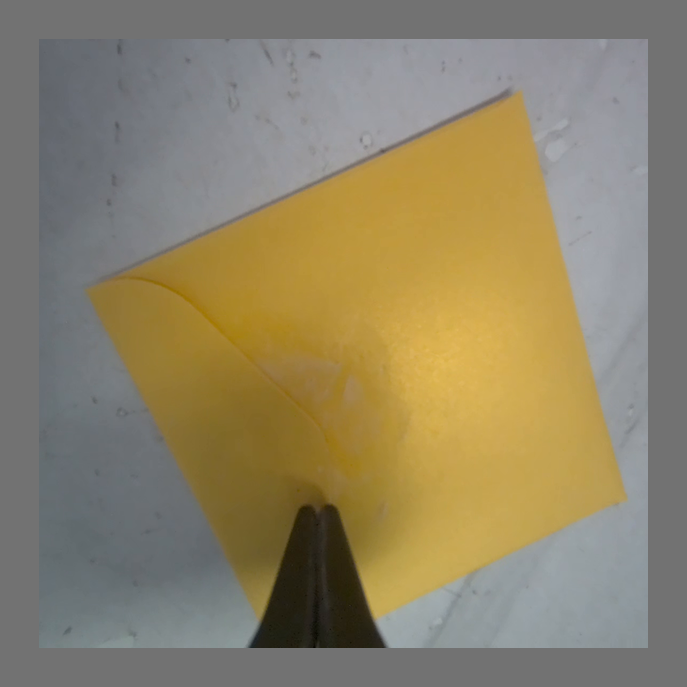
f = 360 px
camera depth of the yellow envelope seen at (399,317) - 9 cm
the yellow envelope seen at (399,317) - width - 11 cm
